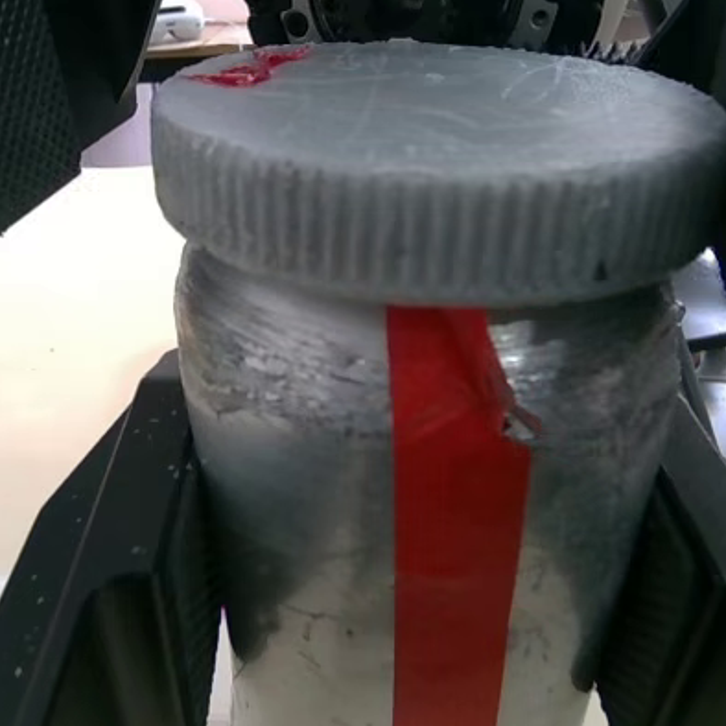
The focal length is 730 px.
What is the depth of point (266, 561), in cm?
6.5
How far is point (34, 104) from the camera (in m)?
0.077
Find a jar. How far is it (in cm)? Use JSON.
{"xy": [428, 496], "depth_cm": 5.7}
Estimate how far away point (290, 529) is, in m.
0.062
